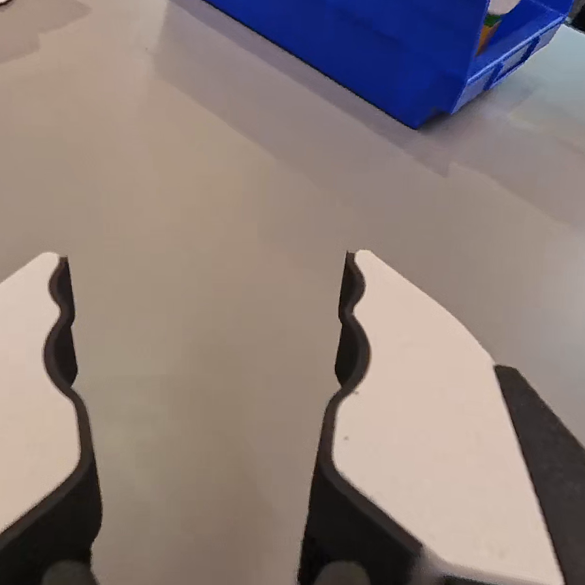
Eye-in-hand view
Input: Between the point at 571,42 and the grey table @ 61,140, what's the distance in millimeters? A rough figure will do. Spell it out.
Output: Five hundred forty-eight millimetres
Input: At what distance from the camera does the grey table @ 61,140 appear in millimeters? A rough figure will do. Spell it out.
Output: Three hundred one millimetres
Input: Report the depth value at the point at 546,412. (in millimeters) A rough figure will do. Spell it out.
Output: Eighty-seven millimetres
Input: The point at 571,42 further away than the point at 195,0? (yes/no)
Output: Yes
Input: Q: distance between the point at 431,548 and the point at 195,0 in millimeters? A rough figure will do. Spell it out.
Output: Four hundred ninety-eight millimetres
